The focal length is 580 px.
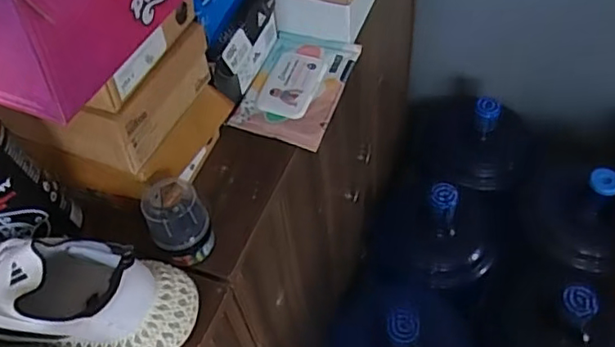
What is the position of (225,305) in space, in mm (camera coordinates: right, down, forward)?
(-79, 128, 562)

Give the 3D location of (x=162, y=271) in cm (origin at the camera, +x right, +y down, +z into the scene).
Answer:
(-12.9, 8.7, 51.6)

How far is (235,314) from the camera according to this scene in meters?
0.60

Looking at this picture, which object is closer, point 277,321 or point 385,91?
point 277,321

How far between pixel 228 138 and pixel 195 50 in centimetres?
12.6

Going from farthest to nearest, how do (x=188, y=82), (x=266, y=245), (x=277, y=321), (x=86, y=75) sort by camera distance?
(x=277, y=321), (x=266, y=245), (x=188, y=82), (x=86, y=75)

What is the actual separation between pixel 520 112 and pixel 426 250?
1.265 ft

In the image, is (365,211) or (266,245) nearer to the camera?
(266,245)

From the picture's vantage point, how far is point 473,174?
126.5 cm

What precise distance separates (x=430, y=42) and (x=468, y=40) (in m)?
0.09

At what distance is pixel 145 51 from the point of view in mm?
495

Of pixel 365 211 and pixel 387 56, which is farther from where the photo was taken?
pixel 365 211

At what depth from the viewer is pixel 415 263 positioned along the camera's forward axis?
1167 millimetres

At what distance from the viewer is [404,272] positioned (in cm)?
115.7

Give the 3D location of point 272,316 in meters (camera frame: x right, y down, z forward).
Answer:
(-0.044, 0.181, 0.739)

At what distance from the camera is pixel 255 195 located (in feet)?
2.02

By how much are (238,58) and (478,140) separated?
2.627ft

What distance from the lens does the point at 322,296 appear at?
1001mm

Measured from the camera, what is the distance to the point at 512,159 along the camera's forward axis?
4.130 ft

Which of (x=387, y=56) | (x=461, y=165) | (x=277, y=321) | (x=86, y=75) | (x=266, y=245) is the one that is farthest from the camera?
(x=461, y=165)

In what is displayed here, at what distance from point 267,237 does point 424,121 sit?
79.7 cm

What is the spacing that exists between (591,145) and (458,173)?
27.3cm

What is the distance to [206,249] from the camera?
22.58 inches
